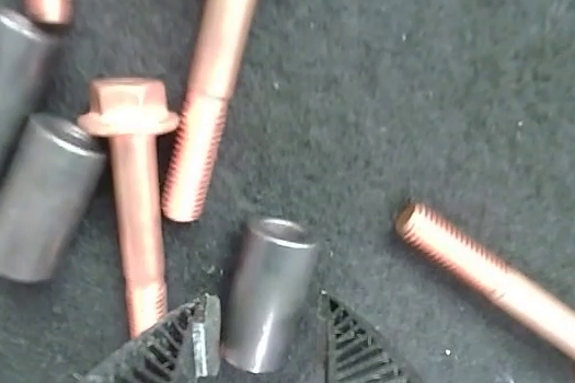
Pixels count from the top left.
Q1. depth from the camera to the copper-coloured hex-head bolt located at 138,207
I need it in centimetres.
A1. approx. 11.8 centimetres

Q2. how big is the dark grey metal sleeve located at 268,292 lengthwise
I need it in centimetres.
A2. approx. 4.0 centimetres

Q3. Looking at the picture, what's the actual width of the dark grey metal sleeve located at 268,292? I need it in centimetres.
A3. approx. 1.9 centimetres

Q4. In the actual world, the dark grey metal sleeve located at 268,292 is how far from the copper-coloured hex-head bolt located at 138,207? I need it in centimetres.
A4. approx. 3.8 centimetres

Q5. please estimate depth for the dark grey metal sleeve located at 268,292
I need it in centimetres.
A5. approx. 12.3 centimetres

